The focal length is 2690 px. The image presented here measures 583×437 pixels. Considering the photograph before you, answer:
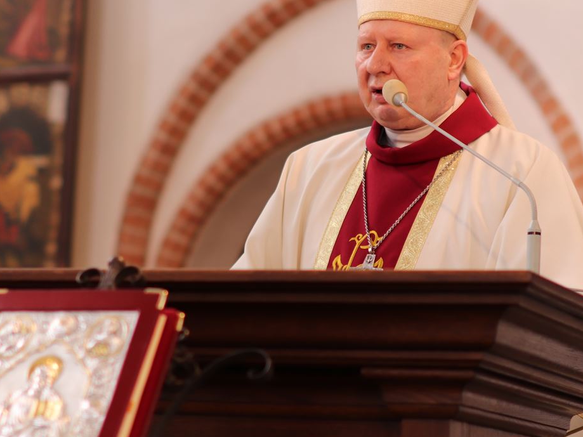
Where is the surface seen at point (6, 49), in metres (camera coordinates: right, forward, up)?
(-1.60, 15.08, 0.95)

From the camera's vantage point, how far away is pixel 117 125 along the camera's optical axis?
15.0m

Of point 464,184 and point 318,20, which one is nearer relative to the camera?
point 464,184

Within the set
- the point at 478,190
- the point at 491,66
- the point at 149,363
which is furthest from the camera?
the point at 491,66

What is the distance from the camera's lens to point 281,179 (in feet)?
18.4

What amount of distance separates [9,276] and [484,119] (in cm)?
233

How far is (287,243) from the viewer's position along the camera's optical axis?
5.33m

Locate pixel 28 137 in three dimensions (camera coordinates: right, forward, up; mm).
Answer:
(-1451, 14834, 449)

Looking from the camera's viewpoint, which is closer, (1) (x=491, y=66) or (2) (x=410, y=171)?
(2) (x=410, y=171)

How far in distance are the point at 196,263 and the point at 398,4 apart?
30.9 feet

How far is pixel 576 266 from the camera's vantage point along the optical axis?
4.57 meters

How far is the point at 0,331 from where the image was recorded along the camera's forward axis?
2.86 m

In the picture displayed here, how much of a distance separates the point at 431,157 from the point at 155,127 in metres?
9.49

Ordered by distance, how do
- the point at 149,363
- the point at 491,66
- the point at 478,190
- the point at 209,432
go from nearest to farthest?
the point at 149,363 < the point at 209,432 < the point at 478,190 < the point at 491,66

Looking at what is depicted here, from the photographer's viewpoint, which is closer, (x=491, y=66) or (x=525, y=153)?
(x=525, y=153)

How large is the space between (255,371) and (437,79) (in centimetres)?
231

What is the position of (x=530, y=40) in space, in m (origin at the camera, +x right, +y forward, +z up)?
(1.17, 13.21, 0.88)

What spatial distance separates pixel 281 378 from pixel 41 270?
0.32m

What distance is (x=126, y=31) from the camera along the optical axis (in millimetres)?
15054

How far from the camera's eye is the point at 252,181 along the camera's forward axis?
14.9 meters

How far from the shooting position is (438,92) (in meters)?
5.40

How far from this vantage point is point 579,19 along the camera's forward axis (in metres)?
13.1

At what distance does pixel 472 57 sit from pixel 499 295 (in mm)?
3151
